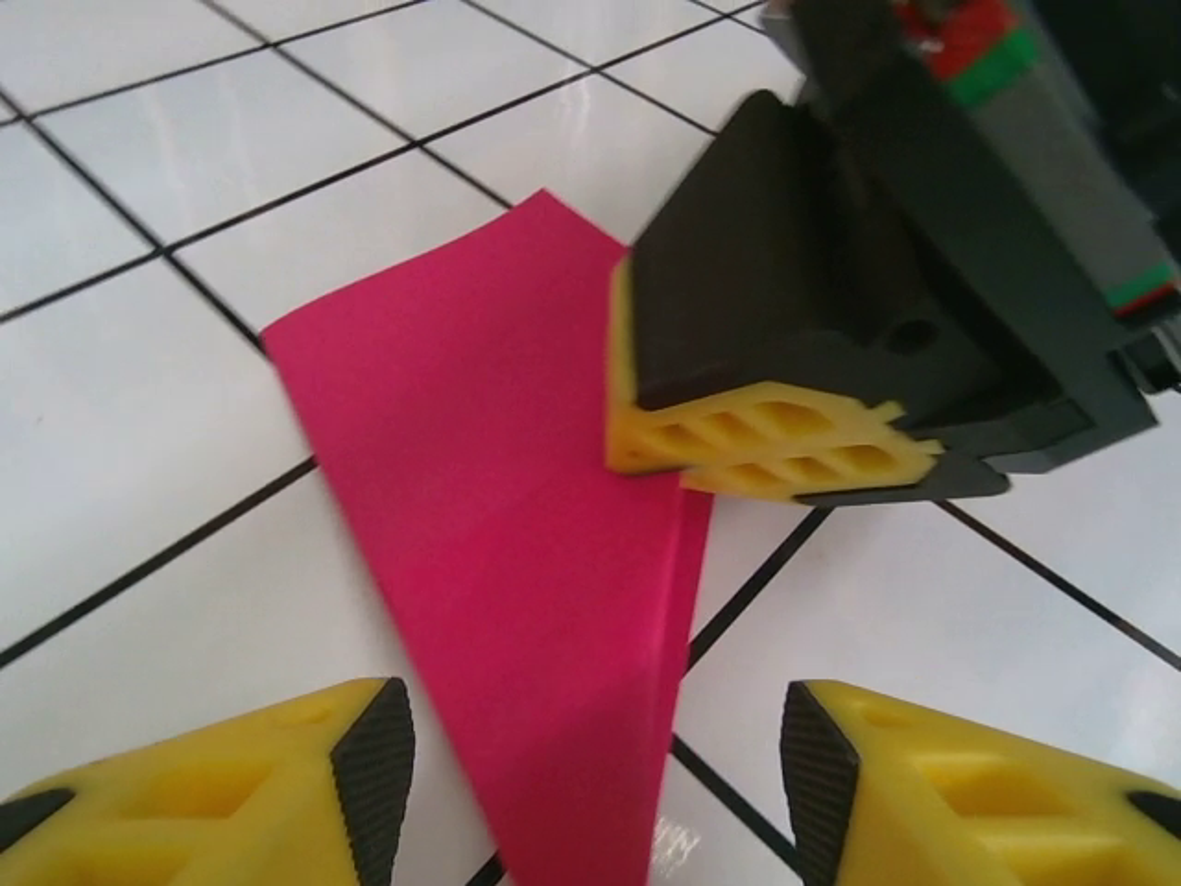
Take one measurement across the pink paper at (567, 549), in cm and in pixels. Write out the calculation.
True span: about 7.0 cm
Edge pixels: (398, 628), (690, 493)
Span in pixels = sqrt((690 - 398)^2 + (628 - 493)^2) = 322 px
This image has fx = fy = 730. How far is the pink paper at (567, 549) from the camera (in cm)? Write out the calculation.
Distance = focal length * true span / span in pixels = 730 * 7.0 / 322 = 15.9 cm
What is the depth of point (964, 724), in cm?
7.6
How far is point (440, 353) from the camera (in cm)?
20.5
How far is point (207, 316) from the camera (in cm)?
21.2
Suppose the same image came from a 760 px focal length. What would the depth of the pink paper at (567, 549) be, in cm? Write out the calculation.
Distance = focal length * true span / span in pixels = 760 * 7.0 / 322 = 16.5 cm
